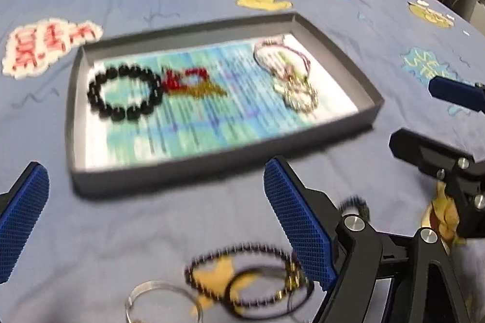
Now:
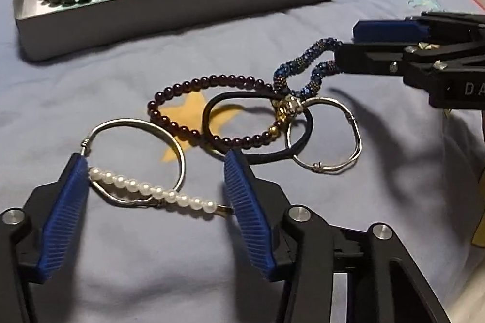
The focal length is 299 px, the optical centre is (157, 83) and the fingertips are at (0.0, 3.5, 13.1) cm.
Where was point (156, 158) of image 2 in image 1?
[184, 312]
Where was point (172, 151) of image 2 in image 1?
[197, 309]
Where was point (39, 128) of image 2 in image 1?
[98, 282]
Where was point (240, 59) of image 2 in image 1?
[271, 223]
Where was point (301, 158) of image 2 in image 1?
[297, 315]
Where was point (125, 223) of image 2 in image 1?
out of view
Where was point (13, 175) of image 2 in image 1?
out of view
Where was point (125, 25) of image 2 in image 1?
[173, 177]
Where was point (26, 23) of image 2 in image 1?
[82, 175]
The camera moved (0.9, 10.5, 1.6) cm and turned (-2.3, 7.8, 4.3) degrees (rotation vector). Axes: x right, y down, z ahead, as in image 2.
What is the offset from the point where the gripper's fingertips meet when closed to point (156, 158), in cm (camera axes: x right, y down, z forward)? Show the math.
Match in image 1: (184, 312)
Lens distortion: too large to triangulate
Depth ~ 13.9 cm
Right of the camera = (x - centre x) * depth / focal length = (156 - 157) * 13.9 / 299 = 0.0 cm
Down from the camera = (y - centre y) * depth / focal length = (158 - 83) * 13.9 / 299 = 3.5 cm
From the fingertips = (right, down, depth) - fingertips = (0.0, 3.5, 13.9) - (0.0, 3.5, 13.1) = (0.0, 0.0, 0.8) cm
Between the fingers? maybe
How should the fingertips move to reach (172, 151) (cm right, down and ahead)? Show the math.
Match in image 1: (197, 309)
Lens distortion: too large to triangulate
Depth ~ 14.2 cm
Right of the camera = (x - centre x) * depth / focal length = (172 - 157) * 14.2 / 299 = 0.7 cm
Down from the camera = (y - centre y) * depth / focal length = (151 - 83) * 14.2 / 299 = 3.2 cm
From the fingertips = (right, down, depth) - fingertips = (0.7, 3.2, 14.2) - (0.0, 3.5, 13.1) = (0.7, -0.3, 1.1) cm
Between the fingers? maybe
